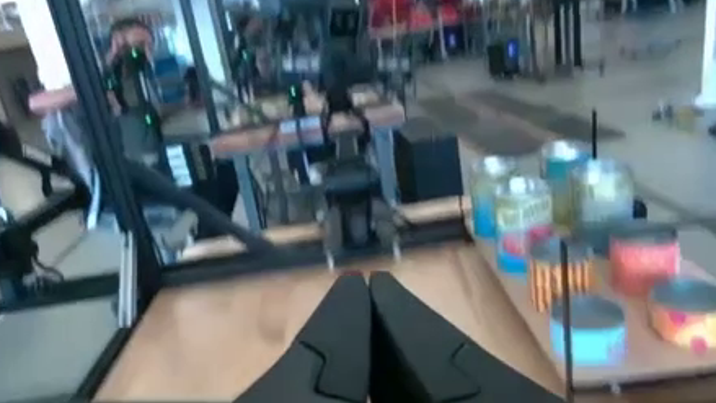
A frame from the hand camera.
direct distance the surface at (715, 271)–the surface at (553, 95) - 9.9 feet
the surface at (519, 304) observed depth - 2.0 feet
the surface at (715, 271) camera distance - 7.5 feet
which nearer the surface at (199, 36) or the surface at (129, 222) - the surface at (129, 222)
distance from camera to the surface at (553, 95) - 16.4 feet
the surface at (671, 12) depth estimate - 17.1 feet
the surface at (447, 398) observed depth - 0.2 feet
